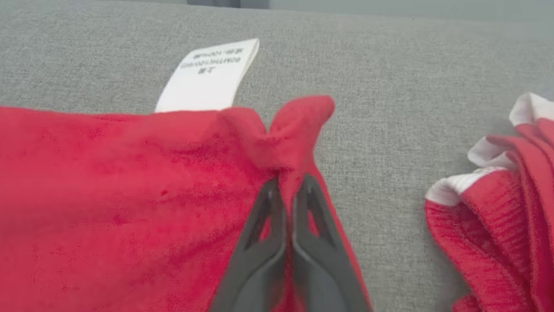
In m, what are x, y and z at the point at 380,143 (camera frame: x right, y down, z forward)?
(0.048, -0.006, 0.183)

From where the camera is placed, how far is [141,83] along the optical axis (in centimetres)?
20.4

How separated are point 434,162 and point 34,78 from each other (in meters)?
0.208

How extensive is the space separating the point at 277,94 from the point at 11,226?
0.127 metres

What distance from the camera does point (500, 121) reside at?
0.186m

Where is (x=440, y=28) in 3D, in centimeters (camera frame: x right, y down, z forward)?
(9.7, -7.6, 23.3)

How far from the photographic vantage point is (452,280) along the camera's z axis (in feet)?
0.475

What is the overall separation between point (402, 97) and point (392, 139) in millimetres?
30

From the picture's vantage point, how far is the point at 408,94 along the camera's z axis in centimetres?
20.1

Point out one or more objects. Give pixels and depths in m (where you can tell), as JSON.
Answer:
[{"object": "garment", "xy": [12, 218], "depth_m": 0.138}, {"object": "white care label", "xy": [209, 73]}]

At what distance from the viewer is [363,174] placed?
17.4 cm

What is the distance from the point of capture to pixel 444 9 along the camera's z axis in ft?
1.548

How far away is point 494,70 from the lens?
208 mm

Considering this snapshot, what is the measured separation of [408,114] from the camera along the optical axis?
19.3 centimetres
